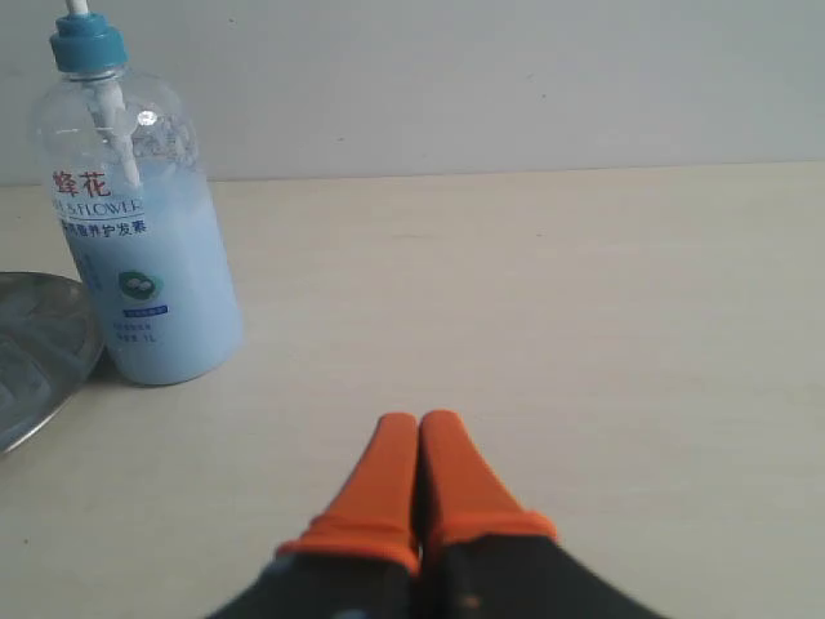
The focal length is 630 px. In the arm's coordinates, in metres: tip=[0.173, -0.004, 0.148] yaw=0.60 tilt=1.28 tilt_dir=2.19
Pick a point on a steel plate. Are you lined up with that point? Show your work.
Steel plate: at (39, 350)
Going straight down, the gripper lands: below the image
Error right in the image ≈ -0.268 m
Error up in the image ≈ 0.256 m
Image right, in the arm's axes = (cos(yaw), sin(yaw)) = (cos(0.60), sin(0.60)) = (0.825, 0.565)
Image up, in the arm's axes = (-sin(yaw), cos(yaw)) = (-0.565, 0.825)
Move = error right × image right + error up × image up = -0.268 × (0.825, 0.565) + 0.256 × (-0.565, 0.825) = (-0.366, 0.060) m
New position = tip + move = (0.173, -0.004) + (-0.366, 0.060) = (-0.193, 0.056) m
Length of the move = √((-0.366)² + 0.060²) = 0.371 m
Lined up (within 0.02 m)? 0.371 ≥ 0.02, so no
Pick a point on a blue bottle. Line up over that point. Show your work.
Blue bottle: at (148, 276)
Going straight down, the gripper lands: below the image
Error right in the image ≈ -0.157 m
Error up in the image ≈ 0.224 m
Image right, in the arm's axes = (cos(yaw), sin(yaw)) = (cos(0.60), sin(0.60)) = (0.825, 0.565)
Image up, in the arm's axes = (-sin(yaw), cos(yaw)) = (-0.565, 0.825)
Move = error right × image right + error up × image up = -0.157 × (0.825, 0.565) + 0.224 × (-0.565, 0.825) = (-0.256, 0.096) m
New position = tip + move = (0.173, -0.004) + (-0.256, 0.096) = (-0.083, 0.092) m
Length of the move = √((-0.256)² + 0.096²) = 0.273 m
Already lined up (within 0.02 m)? 0.273 ≥ 0.02, so no
